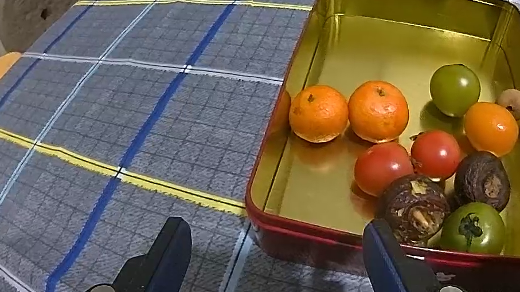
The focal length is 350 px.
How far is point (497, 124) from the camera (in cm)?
18.9
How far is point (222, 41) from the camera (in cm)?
31.3
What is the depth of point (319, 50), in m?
0.280
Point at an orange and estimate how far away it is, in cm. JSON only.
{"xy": [376, 105], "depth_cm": 20.7}
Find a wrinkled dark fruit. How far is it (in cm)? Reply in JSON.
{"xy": [481, 180], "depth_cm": 17.1}
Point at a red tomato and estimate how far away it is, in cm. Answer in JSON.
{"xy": [386, 161], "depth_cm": 18.5}
